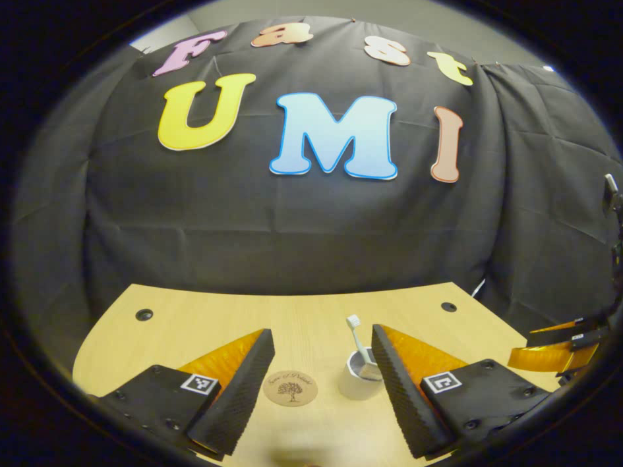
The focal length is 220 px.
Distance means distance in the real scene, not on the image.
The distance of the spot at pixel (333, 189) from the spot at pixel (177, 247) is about 53.9 cm.
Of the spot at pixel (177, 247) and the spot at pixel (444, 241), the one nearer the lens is the spot at pixel (177, 247).
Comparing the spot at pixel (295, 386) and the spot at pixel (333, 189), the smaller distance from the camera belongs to the spot at pixel (295, 386).
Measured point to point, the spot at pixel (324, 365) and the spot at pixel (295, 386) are 8.5 cm apart.
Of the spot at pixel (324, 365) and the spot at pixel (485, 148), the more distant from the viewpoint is the spot at pixel (485, 148).
